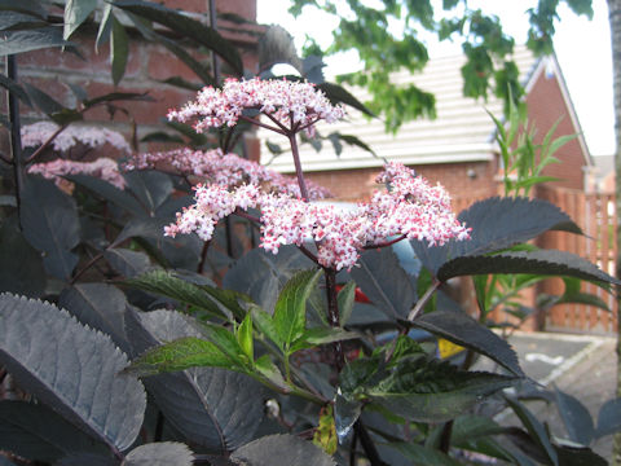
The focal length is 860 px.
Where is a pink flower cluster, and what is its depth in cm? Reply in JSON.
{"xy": [333, 220], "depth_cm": 46.3}
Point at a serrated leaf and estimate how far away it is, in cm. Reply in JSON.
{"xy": [498, 228], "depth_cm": 48.2}
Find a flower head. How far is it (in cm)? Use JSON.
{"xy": [224, 170], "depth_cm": 50.7}
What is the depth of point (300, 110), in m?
0.476
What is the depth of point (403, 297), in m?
0.481
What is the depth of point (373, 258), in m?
0.485
